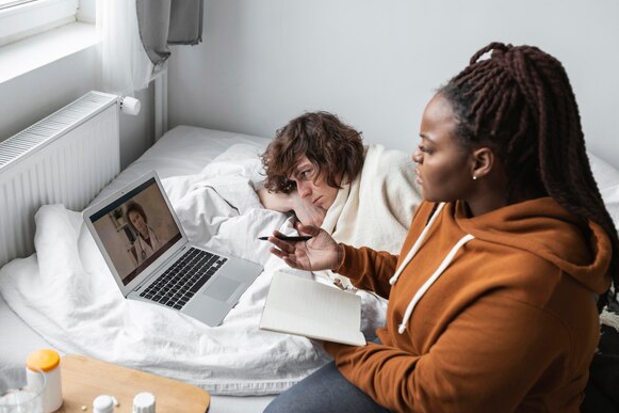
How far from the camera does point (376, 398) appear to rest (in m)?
1.14

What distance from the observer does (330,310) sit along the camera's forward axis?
131 centimetres

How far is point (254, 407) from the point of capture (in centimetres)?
129

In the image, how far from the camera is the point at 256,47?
92.3 inches

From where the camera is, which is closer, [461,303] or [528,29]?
[461,303]

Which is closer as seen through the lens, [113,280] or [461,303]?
[461,303]

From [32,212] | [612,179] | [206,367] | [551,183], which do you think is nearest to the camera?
[551,183]

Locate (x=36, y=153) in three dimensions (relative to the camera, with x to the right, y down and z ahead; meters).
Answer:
(-0.64, -0.13, 1.57)

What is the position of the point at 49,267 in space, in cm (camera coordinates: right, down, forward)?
(-59, 14, 151)

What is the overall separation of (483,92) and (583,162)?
7.5 inches

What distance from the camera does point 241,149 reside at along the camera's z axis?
2.20 m

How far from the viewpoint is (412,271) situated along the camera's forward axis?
3.88 ft

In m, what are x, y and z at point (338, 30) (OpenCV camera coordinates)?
(0.10, -0.59, 2.25)

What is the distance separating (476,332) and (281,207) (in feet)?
3.10

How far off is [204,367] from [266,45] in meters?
1.35

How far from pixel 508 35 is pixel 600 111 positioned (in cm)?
38

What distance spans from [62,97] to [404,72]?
109cm

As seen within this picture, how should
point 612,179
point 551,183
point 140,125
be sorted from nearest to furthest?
point 551,183, point 612,179, point 140,125

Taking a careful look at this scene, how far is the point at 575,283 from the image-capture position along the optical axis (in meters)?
0.96

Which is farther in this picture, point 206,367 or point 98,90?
point 98,90

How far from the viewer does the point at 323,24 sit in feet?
7.38

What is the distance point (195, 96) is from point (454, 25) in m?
0.97

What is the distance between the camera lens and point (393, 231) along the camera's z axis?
1.66 m
